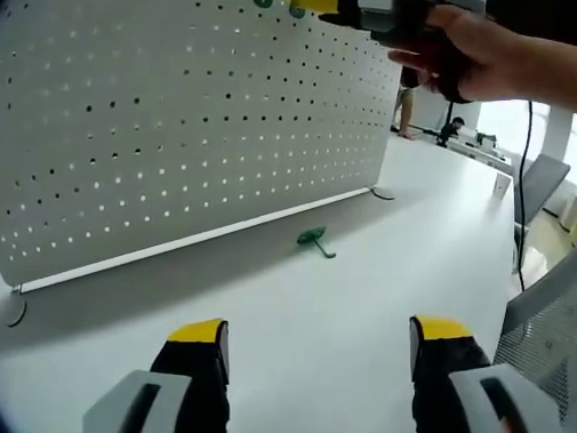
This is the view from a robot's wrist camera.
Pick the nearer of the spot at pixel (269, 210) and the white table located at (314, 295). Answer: The white table located at (314, 295)
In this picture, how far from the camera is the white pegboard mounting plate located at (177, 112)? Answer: 21.6 cm
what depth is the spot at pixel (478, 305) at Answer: 22.3 cm
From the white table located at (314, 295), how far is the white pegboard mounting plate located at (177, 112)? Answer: 23.9 cm
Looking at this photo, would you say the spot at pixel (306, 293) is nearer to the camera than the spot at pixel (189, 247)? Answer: Yes
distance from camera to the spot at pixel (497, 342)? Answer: 16.8 cm
